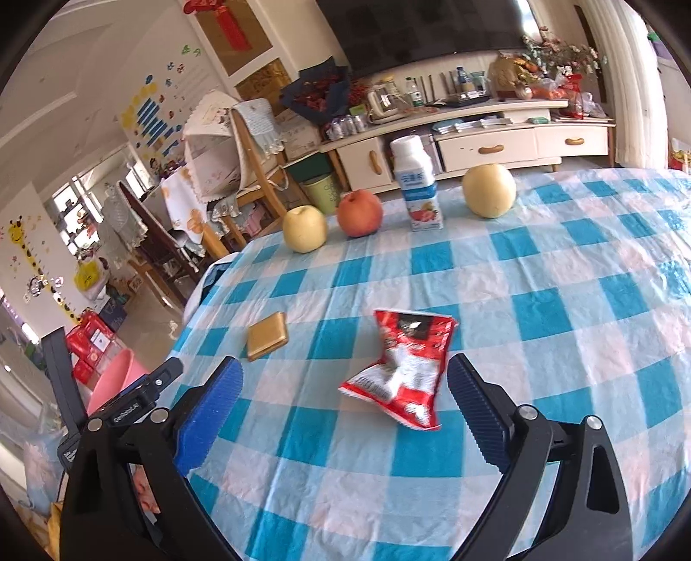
Would the checked desk at (540, 311) be more than 0.4 m from the camera in this shot? Return a boolean. Write "missing" for anything that's not in the picture. Answer: false
Find the distance between the surface at (328, 175) and the camera. Answer: approx. 1.553 m
